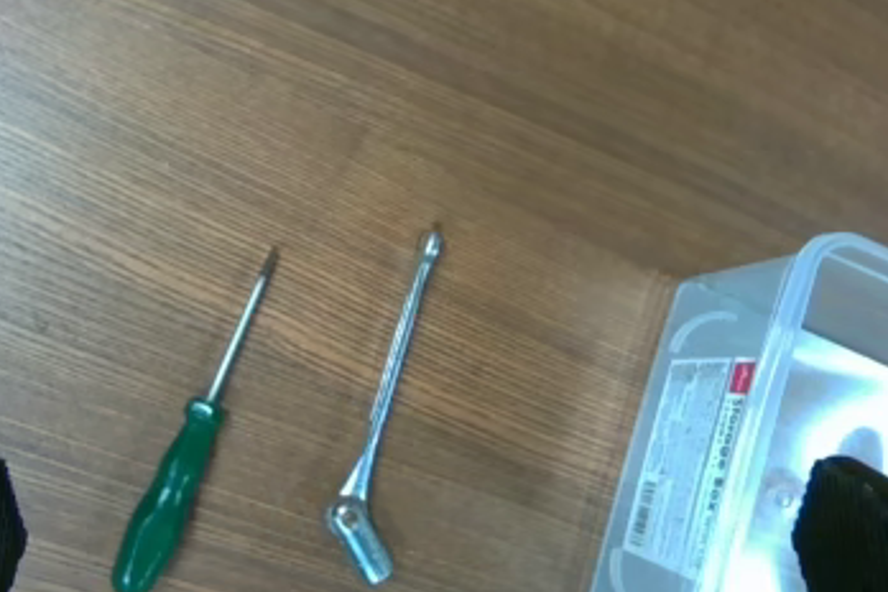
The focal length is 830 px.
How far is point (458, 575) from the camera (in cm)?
34.2
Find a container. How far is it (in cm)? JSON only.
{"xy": [835, 353], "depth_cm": 40.3}
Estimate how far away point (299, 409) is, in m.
0.336
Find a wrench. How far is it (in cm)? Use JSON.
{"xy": [348, 519], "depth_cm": 32.9}
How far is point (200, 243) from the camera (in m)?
0.336
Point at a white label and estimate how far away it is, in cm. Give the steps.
Location: (705, 389)
Edges: (660, 566), (714, 361)
Size in pixels = sqrt((714 - 660)^2 + (566 - 361)^2) = 212 px
Actual size ≈ 7.9 cm
Distance from the camera = focal length * actual size / size in pixels = 830 * 7.9 / 212 = 30.9 cm
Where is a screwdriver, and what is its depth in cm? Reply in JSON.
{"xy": [154, 529], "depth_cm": 30.5}
